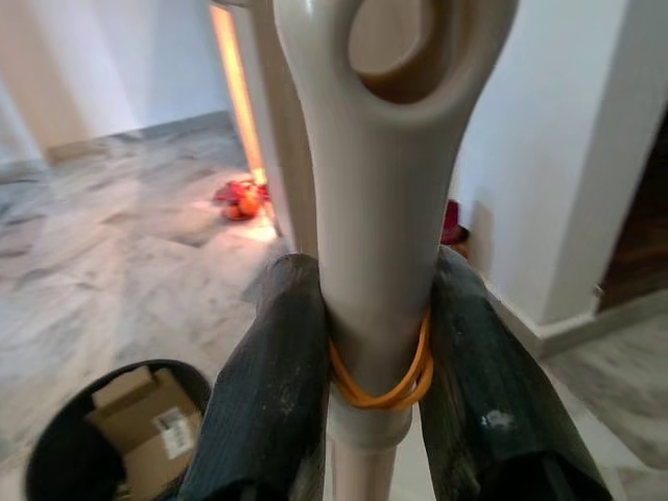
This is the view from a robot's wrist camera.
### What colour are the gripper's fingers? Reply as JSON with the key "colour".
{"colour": "black"}

### What distance is point x=104, y=413 from the camera at?
Approximately 75.4 centimetres.

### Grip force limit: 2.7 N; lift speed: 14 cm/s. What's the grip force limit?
The grip force limit is 2.7 N.

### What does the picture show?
A gripper holds a pale pole-like object with a hole near its top, above a marble-look floor with a black container holding cardboard.

